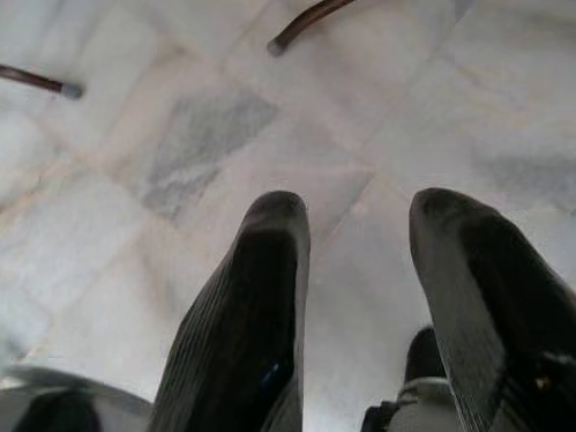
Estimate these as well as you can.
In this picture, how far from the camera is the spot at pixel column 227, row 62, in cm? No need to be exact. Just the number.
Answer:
80
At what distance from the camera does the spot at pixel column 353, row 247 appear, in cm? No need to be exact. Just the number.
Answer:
67
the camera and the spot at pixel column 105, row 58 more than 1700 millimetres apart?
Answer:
nope
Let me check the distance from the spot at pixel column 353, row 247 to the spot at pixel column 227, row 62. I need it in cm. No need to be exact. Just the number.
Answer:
39
